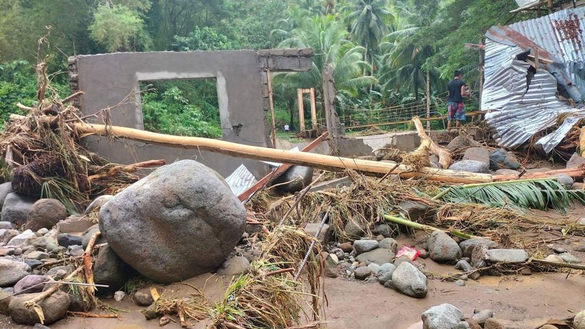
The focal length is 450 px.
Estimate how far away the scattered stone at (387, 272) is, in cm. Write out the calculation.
Opposite edges: (389, 262), (382, 284)
Real size ≈ 23.7 cm
Size in pixels = √((389 - 382)² + (284 - 262)²) = 23 px
Distance from the camera = focal length · real size / size in pixels = 450 · 23.7 / 23 = 463.7 cm
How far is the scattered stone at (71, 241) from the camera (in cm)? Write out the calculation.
Opposite edges: (57, 239), (82, 239)
Real size ≈ 30.4 cm
Size in pixels = 82 - 57 = 25 px
Distance from the camera = focal length · real size / size in pixels = 450 · 30.4 / 25 = 547.2 cm
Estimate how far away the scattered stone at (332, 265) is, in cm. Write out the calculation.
Opposite edges: (330, 253), (333, 277)
Real size ≈ 26.7 cm
Size in pixels = √((333 - 330)² + (277 - 253)²) = 24 px
Distance from the camera = focal length · real size / size in pixels = 450 · 26.7 / 24 = 500.6 cm
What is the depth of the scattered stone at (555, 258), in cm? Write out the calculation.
Opposite edges: (544, 259), (564, 261)
Real size ≈ 20.6 cm
Size in pixels = √((564 - 544)² + (261 - 259)²) = 20 px
Distance from the camera = focal length · real size / size in pixels = 450 · 20.6 / 20 = 463.5 cm
